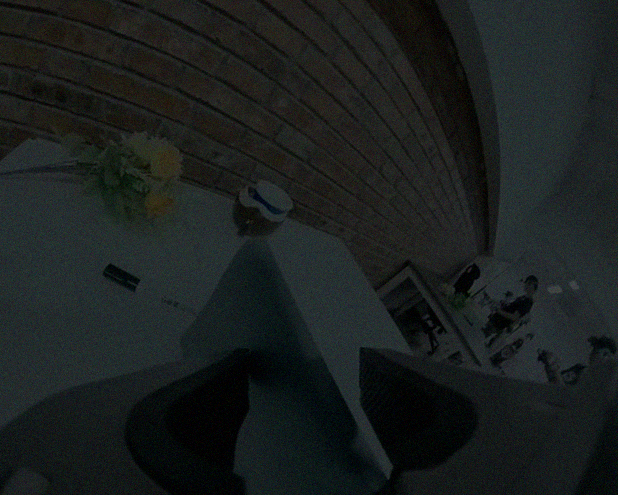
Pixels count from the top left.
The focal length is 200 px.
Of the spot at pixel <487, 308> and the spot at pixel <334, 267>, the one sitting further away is the spot at pixel <487, 308>.
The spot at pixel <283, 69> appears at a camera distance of 35.6 cm.
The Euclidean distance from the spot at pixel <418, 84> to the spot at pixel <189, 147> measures 64.2 cm.
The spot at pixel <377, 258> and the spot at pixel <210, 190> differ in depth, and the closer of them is the spot at pixel <210, 190>.
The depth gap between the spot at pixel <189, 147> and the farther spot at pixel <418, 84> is 6.5 cm.
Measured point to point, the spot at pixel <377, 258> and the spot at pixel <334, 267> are 70.6 cm apart.
